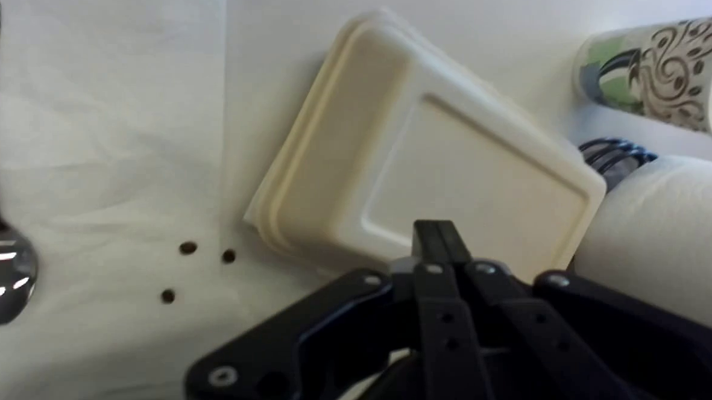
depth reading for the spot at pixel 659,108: 31.7 cm
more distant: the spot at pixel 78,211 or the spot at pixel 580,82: the spot at pixel 580,82
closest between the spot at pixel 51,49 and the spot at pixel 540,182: the spot at pixel 51,49
